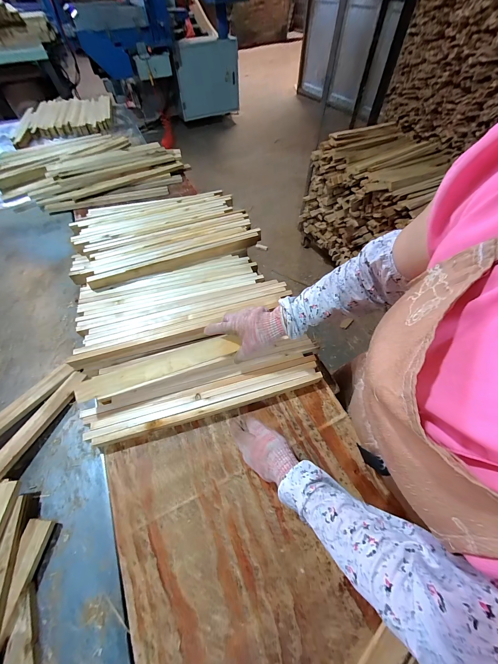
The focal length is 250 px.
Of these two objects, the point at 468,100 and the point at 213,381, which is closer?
the point at 213,381

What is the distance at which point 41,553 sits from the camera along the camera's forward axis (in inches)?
16.04

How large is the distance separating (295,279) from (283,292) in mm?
1116

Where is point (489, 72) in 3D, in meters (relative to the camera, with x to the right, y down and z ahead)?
(1.242, -1.338, 1.274)

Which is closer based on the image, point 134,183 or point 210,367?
point 210,367

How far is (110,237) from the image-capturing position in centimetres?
75.8

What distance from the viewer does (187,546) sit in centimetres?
42.0

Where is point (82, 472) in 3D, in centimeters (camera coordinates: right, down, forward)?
(-33.2, 28.0, 49.2)

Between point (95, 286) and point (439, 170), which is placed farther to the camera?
point (439, 170)

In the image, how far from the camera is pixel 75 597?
392 millimetres

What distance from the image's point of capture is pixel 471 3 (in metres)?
1.253

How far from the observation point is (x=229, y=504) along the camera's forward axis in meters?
0.455

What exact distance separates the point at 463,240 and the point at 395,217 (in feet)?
3.843

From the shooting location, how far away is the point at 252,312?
516mm

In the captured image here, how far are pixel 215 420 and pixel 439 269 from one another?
1.553ft

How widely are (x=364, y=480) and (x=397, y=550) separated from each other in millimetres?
215

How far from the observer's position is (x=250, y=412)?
552 millimetres

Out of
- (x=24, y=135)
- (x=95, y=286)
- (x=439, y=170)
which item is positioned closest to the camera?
(x=95, y=286)

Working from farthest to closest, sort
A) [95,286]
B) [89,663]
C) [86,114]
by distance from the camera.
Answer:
[86,114] → [95,286] → [89,663]

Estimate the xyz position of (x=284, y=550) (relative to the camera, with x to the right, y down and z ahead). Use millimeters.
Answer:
(60, 372, 420)

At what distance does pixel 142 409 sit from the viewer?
0.512 meters

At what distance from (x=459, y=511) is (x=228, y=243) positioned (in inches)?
28.72
